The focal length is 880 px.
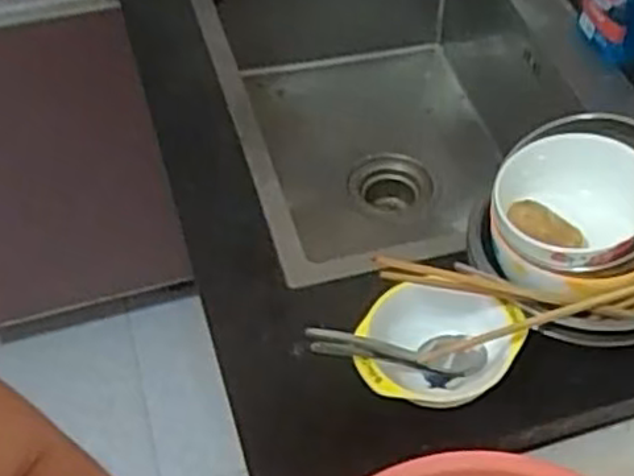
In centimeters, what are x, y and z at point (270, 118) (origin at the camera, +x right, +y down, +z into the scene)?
(-6.1, -16.7, 130.2)

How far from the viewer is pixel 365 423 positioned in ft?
2.281

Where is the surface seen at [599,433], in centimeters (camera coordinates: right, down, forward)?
(24.8, 17.1, 73.4)

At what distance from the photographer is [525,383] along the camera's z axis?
70.4cm

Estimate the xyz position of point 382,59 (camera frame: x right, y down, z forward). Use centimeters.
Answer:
(9.8, -25.0, 128.2)

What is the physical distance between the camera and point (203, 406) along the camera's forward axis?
1.618 metres

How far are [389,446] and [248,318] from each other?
0.185 meters

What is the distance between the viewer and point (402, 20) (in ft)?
4.134

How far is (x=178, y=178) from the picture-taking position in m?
0.941

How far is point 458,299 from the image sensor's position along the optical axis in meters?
0.706

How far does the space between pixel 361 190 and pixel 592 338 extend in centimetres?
55.8

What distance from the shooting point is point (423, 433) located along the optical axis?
67.8 cm

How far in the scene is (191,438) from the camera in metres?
1.598

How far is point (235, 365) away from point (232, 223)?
6.40 inches

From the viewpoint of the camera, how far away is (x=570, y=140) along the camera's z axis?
0.745 m
